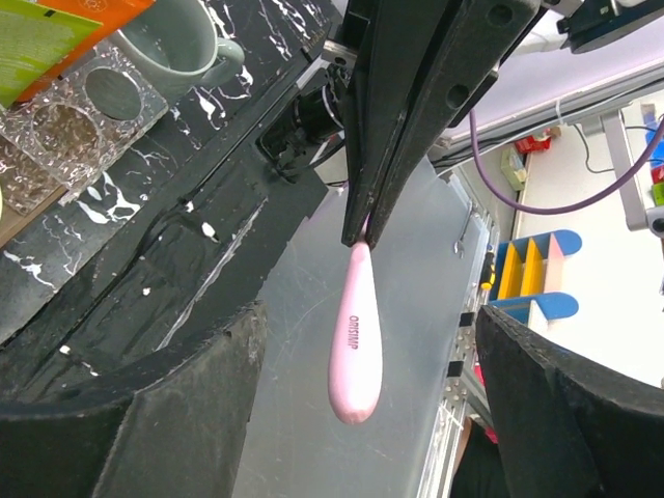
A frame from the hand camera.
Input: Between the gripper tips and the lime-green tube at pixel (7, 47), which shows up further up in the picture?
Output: the lime-green tube at pixel (7, 47)
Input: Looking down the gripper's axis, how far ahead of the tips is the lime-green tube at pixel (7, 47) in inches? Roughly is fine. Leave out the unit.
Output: 5
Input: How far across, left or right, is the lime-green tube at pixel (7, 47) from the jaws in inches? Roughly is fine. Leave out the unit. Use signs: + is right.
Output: -7
